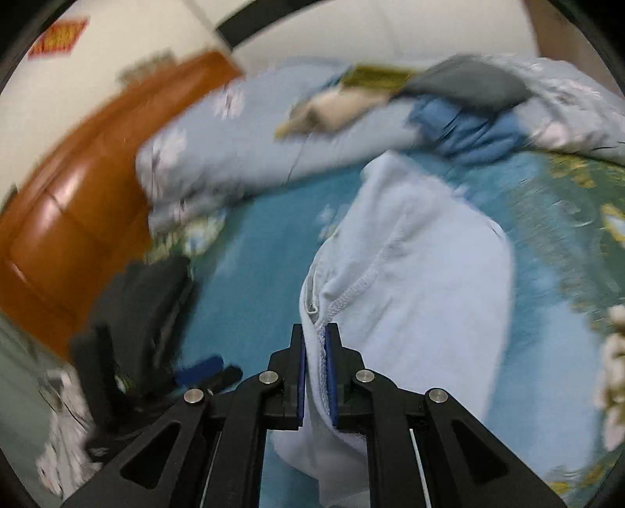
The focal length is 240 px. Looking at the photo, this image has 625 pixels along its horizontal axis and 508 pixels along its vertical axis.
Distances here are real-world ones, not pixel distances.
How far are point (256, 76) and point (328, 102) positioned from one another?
71.3 centimetres

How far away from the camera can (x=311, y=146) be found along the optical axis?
458mm

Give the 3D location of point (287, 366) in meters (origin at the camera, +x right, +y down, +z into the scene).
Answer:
(-0.009, 0.037, 0.085)

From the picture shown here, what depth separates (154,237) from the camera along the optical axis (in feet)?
2.26

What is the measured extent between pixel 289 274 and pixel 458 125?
1.175ft

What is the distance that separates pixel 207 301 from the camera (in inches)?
15.37

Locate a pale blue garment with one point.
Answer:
(430,274)

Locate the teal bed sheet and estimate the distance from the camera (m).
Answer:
(254,274), 0.374 m

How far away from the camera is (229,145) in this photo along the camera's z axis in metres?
0.58

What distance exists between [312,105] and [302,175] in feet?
0.57

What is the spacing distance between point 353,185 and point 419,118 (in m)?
0.18

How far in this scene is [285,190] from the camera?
1.590ft

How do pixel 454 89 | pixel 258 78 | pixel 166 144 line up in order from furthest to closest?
pixel 258 78 > pixel 166 144 > pixel 454 89

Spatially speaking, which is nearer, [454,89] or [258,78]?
[454,89]

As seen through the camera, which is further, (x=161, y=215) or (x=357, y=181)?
(x=161, y=215)

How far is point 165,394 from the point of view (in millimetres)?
192

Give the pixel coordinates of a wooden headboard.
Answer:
(78, 195)

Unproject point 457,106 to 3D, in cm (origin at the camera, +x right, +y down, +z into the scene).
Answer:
(23.9, -26.6, 27.0)

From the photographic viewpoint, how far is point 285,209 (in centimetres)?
44.4

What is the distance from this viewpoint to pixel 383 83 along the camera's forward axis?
45.0cm
